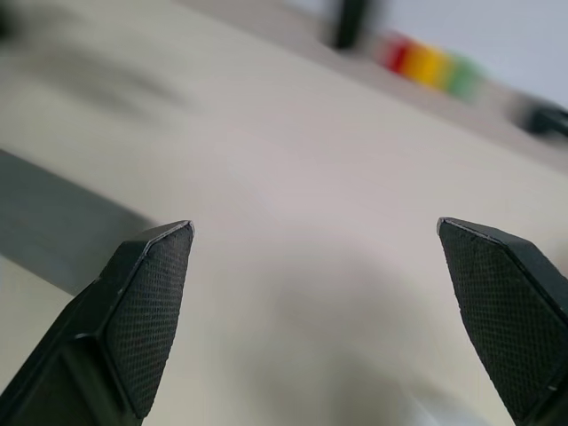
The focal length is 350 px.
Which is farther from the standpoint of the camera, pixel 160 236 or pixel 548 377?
pixel 160 236

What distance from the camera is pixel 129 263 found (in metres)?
0.070

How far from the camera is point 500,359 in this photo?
7.2 cm

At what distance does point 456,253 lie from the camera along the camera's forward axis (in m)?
0.092

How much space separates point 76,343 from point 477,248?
0.085m

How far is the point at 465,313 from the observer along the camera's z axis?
0.282 feet

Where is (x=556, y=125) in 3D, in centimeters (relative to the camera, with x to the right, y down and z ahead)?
(34.9, -11.0, 43.1)

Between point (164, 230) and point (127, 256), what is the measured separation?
19 mm

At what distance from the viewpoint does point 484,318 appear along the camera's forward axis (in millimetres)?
78

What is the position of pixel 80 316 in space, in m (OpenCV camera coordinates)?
(-0.034, 0.018, 0.059)

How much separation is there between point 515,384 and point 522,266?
0.023 meters

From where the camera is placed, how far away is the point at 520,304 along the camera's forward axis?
0.220ft

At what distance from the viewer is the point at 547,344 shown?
0.061 m

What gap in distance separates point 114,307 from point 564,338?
0.076 meters

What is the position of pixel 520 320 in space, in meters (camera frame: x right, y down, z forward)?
(0.047, 0.021, 0.067)

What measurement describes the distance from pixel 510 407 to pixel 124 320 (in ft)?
0.251

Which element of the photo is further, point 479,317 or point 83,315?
point 479,317

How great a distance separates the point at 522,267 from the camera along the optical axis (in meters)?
0.068

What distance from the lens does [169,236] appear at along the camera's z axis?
8.4 cm
